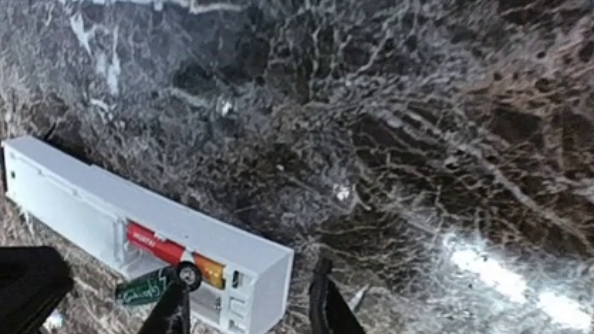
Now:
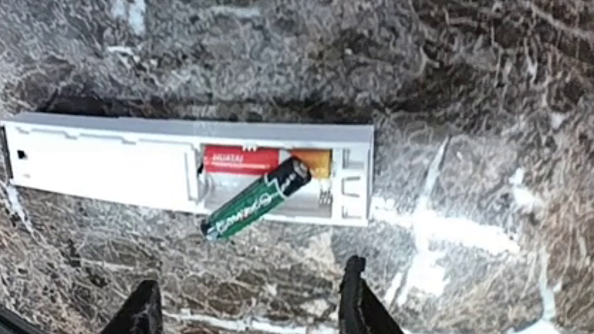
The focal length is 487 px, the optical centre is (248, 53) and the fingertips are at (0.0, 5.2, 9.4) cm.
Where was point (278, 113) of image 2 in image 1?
[213, 205]
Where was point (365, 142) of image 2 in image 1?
[261, 270]
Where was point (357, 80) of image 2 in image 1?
[285, 198]
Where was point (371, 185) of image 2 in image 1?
[284, 303]
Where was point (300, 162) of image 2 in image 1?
[192, 269]
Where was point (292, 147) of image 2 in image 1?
[193, 250]
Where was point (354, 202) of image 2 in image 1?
[239, 320]
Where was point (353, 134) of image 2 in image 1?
[255, 256]
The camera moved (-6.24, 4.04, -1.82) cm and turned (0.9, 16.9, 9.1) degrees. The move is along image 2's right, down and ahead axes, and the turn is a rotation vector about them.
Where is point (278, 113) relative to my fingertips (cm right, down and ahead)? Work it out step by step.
In image 1: (213, 205)
Lens distortion: small
Without the rotation = (213, 205) rotated by (-0.9, -16.9, -9.1) degrees = (89, 239)
Shift in x = 89 − 278 = -189 px
Pixels from centre = 89 − 248 = -159 px
Depth = (focal length × move right − pixels from centre × move ahead) / shift = (487 × (-6.24) − (-159) × (-1.82)) / (-189) = (-3038.88 − 289.38) / (-189) = -3328.26 / (-189) = 17.6 cm
Right of the camera = (x − centre x) × depth / focal length = (278 − 248) × 17.6 / 487 = 1.1 cm
Down from the camera = (y − centre y) × depth / focal length = (113 − 53) × 17.6 / 487 = 2.2 cm
From the fingertips = (right, down, depth) − fingertips = (1.1, 2.2, 17.6) − (0.0, 5.2, 9.4) = (1.1, -3.0, 8.2) cm
If I closed now, would that point be between the fingertips? no
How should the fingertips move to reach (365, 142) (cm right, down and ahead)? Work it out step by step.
In image 1: (261, 270)
Lens distortion: noticeable, but triangulation still works here
Without the rotation = (261, 270) rotated by (-0.9, -16.9, -9.1) degrees = (151, 292)
Shift in x = 151 − 365 = -214 px
Pixels from centre = 151 − 248 = -97 px
Depth = (focal length × move right − pixels from centre × move ahead) / shift = (487 × (-6.24) − (-97) × (-1.82)) / (-214) = (-3038.88 − 176.54) / (-214) = -3215.42 / (-214) = 15.0 cm
Right of the camera = (x − centre x) × depth / focal length = (365 − 248) × 15.0 / 487 = 3.6 cm
Down from the camera = (y − centre y) × depth / focal length = (142 − 53) × 15.0 / 487 = 2.7 cm
From the fingertips = (right, down, depth) − fingertips = (3.6, 2.7, 15.0) − (0.0, 5.2, 9.4) = (3.6, -2.5, 5.6) cm
If I closed now, would that point be between the fingertips? no
